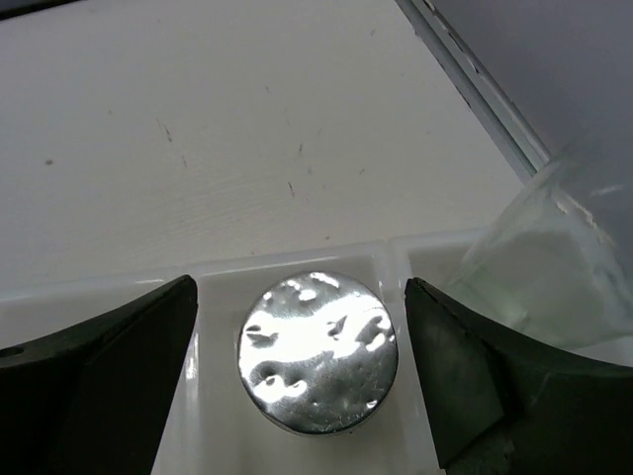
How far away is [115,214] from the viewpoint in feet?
1.082

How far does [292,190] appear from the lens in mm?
334

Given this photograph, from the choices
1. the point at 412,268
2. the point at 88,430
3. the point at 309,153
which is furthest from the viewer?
the point at 309,153

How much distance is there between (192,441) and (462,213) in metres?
0.256

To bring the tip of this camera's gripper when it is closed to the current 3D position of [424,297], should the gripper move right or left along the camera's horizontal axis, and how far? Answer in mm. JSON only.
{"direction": "right", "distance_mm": 41}

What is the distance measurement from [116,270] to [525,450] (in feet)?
1.027

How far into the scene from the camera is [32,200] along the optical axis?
338 mm

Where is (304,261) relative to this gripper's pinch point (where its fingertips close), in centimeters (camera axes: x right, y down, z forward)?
(-0.1, -0.6, 7.5)

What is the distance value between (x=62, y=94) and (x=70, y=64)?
41 mm

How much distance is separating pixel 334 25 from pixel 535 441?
44.1cm

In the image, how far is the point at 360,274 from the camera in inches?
8.92

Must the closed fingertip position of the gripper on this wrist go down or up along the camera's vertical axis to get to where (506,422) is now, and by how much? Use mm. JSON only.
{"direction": "down", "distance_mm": 17}

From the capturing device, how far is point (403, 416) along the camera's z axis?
0.200 meters

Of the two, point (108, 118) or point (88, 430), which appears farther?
point (108, 118)

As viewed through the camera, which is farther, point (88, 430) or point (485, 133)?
point (485, 133)

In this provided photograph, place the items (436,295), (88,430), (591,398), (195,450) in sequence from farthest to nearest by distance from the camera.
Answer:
(195,450) > (436,295) > (88,430) > (591,398)

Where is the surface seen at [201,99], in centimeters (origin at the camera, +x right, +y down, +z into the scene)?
(-11.3, -14.1, 37.7)

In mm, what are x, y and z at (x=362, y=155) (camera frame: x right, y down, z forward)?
(41, -78, 346)

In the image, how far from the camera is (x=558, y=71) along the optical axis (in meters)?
0.347

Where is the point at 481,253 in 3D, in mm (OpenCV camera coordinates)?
(96, 6, 225)

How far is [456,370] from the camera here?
97mm

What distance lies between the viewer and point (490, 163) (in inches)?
13.34

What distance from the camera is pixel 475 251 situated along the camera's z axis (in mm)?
223

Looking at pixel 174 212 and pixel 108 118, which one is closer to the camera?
pixel 174 212

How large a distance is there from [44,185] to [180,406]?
0.266 metres

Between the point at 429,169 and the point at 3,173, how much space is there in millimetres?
385

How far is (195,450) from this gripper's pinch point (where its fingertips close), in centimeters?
10.7
